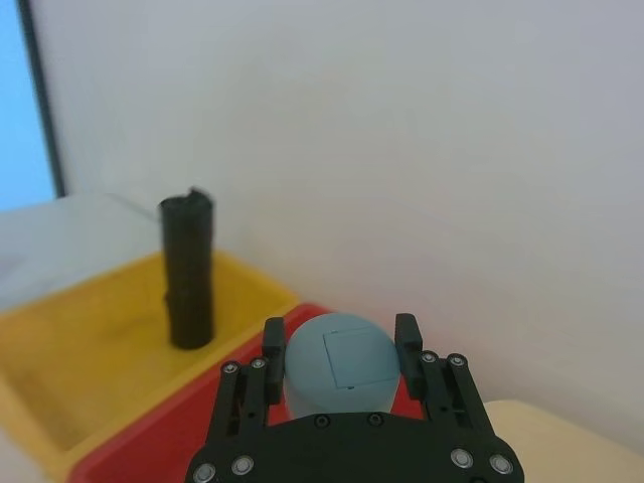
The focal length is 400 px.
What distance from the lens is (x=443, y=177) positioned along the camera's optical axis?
1.169ft

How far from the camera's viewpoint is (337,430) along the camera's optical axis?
10.9 centimetres

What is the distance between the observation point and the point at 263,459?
0.10 metres

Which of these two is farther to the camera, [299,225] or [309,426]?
[299,225]

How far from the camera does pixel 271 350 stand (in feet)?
0.52

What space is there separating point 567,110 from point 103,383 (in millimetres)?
451

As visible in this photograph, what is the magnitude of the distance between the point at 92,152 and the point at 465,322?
2.417 ft

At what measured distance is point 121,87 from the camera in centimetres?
61.3

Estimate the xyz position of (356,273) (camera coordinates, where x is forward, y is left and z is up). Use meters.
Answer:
(0.461, -0.038, -0.037)

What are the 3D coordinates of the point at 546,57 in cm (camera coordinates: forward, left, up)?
(27.2, -15.5, 12.8)

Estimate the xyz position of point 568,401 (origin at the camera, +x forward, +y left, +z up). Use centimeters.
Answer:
(36.3, -22.6, -14.9)

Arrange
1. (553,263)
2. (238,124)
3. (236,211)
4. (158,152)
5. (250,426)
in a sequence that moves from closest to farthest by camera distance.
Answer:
1. (250,426)
2. (553,263)
3. (238,124)
4. (236,211)
5. (158,152)

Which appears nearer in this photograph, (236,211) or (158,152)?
(236,211)

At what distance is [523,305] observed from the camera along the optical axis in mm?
354

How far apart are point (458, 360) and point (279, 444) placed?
0.07 meters

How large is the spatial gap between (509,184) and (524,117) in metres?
0.05

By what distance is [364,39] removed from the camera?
0.35m

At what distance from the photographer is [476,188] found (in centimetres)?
34.1

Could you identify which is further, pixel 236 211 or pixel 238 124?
pixel 236 211

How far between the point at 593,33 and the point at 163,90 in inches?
19.88

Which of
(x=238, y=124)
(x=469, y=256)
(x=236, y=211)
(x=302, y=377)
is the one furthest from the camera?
(x=236, y=211)

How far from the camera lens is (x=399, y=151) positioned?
1.223 ft
